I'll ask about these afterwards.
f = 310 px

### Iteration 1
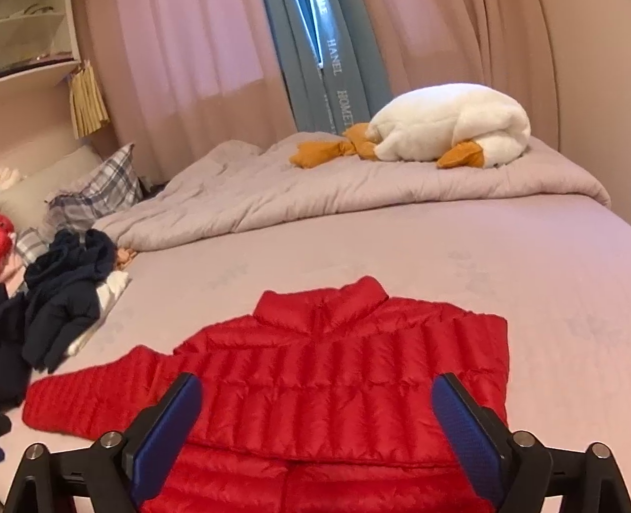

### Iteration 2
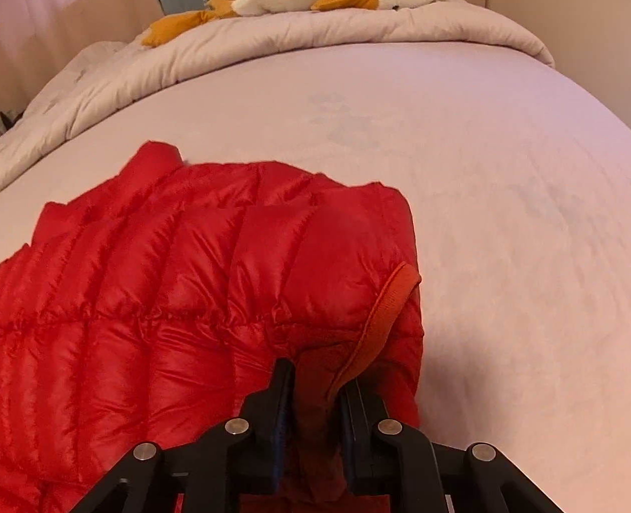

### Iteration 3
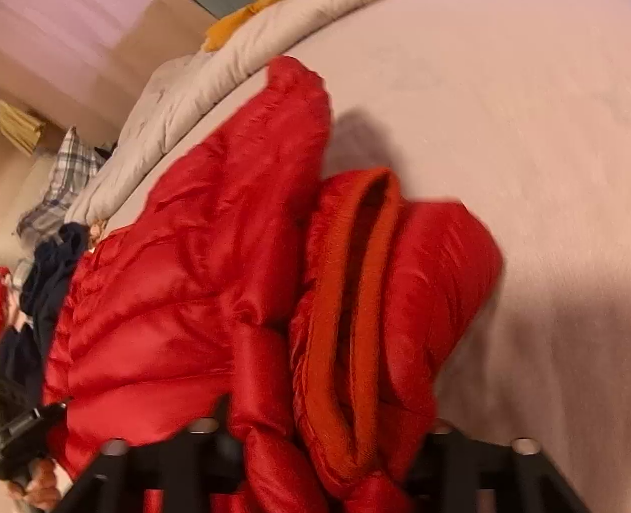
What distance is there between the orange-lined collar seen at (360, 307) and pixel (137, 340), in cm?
11.6 centimeters.
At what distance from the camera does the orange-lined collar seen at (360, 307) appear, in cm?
8.5 centimeters.
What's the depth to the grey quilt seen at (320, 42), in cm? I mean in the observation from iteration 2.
45.4 centimeters.
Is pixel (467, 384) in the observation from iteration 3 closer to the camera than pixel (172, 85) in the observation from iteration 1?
Yes.
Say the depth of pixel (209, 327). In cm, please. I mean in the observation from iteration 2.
12.5 centimeters.
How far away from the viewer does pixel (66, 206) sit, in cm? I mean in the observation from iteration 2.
22.2 centimeters.
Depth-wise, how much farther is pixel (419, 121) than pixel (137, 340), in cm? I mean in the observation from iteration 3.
5.8 centimeters.
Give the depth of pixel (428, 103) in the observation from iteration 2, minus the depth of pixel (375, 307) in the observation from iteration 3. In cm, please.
20.1 centimeters.
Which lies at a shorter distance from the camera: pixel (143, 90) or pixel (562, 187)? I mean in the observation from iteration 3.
Pixel (562, 187).
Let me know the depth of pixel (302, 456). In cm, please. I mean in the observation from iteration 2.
8.7 centimeters.
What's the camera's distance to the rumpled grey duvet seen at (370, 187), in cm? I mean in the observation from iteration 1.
73.1 centimeters.
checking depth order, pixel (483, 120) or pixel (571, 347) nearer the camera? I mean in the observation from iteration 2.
Pixel (571, 347).
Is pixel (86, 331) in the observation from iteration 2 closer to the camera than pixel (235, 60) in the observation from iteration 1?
Yes.
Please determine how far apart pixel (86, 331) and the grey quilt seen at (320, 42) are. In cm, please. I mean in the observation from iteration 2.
54.7 centimeters.
